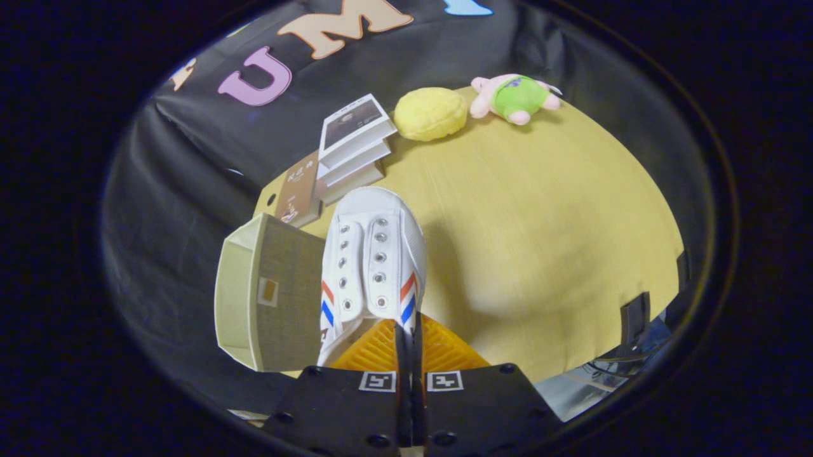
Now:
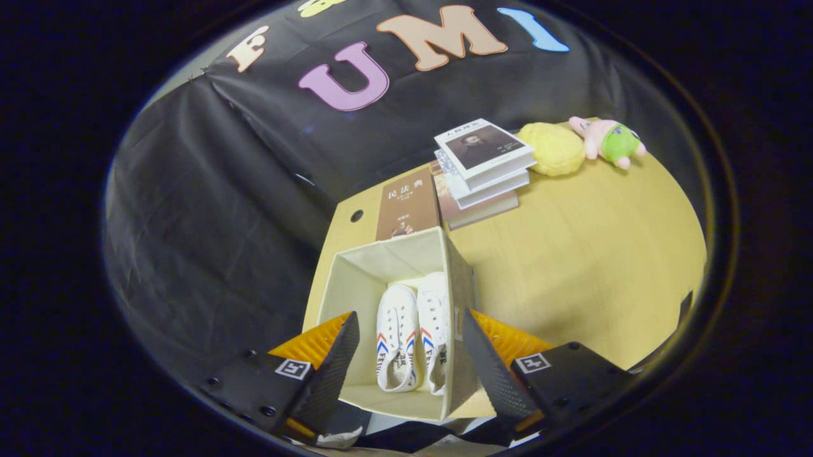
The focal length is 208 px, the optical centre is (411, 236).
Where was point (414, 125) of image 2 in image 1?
[318, 108]
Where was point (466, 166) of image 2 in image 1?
[326, 146]
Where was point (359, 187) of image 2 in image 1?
[280, 171]
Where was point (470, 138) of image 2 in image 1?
[346, 116]
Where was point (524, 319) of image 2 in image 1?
hidden
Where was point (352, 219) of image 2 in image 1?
[268, 203]
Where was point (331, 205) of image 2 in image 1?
[258, 191]
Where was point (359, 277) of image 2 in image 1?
[247, 257]
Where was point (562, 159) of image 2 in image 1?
[428, 123]
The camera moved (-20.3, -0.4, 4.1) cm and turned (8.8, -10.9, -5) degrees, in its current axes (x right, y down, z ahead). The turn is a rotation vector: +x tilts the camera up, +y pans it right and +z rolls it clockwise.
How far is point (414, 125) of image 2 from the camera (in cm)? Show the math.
In image 1: (318, 108)
Lens distortion: too large to triangulate
Depth ≈ 71.4 cm
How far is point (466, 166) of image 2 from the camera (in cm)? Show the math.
In image 1: (326, 146)
Lens distortion: too large to triangulate
Depth ≈ 40.5 cm
